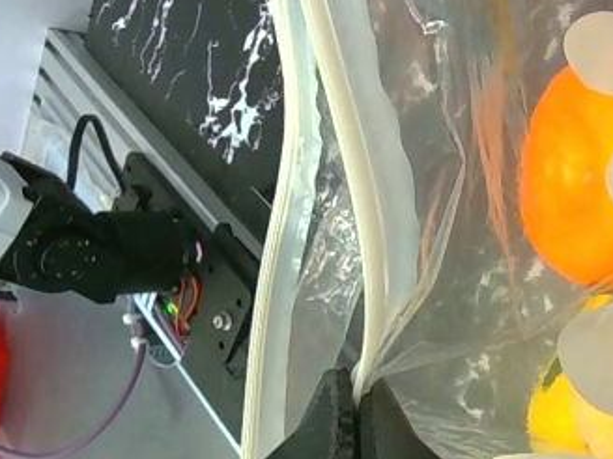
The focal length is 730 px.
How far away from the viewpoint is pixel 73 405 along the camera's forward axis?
2.448 ft

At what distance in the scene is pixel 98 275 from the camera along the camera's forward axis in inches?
19.78

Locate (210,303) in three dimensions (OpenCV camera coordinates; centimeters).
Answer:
(-7.0, 5.5, 54.8)

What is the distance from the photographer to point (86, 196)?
0.705 meters

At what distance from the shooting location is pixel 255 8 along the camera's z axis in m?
0.518

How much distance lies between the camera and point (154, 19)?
0.616 metres

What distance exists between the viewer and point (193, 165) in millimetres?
581

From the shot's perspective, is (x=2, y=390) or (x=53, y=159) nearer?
(x=53, y=159)

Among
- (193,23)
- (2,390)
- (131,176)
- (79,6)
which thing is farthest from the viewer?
(2,390)

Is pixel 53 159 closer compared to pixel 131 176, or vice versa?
pixel 131 176

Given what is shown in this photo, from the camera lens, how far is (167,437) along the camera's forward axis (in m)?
0.615

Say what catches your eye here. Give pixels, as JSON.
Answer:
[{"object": "clear dotted zip-top bag", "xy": [397, 4]}]

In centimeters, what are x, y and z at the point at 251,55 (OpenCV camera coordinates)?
(-3.7, -11.9, 52.1)

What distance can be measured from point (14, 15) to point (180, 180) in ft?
0.963

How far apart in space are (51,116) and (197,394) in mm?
344

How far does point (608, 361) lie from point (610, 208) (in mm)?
41

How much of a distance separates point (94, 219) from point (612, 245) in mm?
386

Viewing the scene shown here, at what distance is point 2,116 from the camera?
2.596ft
